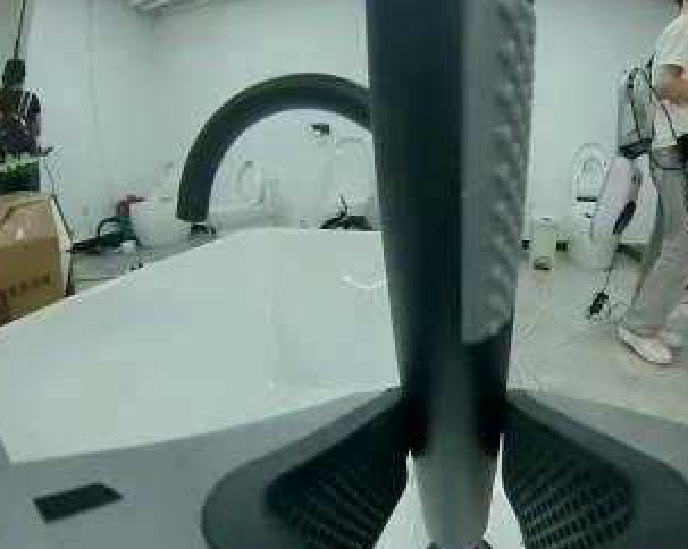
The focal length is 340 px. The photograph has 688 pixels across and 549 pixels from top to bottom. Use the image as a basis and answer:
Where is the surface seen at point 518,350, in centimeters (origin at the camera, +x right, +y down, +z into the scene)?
(98.3, 47.3, 182.6)

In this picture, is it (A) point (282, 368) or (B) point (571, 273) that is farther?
(B) point (571, 273)

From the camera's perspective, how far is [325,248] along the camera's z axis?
4.305 ft

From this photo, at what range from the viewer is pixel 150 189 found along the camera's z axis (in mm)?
4889

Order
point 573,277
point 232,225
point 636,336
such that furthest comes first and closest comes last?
point 232,225 → point 573,277 → point 636,336

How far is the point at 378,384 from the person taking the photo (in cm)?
135.7

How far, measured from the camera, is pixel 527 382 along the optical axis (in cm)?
155.9

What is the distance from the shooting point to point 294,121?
403.5 cm

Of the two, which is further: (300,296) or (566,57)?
(566,57)

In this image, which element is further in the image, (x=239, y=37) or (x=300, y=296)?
(x=239, y=37)

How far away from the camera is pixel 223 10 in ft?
12.84

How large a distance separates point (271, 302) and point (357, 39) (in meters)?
3.51

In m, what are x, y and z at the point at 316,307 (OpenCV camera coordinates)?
(-0.102, 0.123, 1.332)

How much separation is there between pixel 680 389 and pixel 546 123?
9.770 feet

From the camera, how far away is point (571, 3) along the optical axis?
8.092ft

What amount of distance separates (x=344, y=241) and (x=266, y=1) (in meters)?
4.19

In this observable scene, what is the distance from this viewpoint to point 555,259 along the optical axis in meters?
3.13

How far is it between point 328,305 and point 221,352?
0.41 m

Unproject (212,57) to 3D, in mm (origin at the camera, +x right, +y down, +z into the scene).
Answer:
(-1926, -2796, 4165)

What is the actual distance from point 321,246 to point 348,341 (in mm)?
374

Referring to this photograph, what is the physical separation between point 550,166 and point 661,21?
2311mm

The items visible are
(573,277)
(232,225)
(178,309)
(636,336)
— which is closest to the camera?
(178,309)

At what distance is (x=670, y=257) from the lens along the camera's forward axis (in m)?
1.29
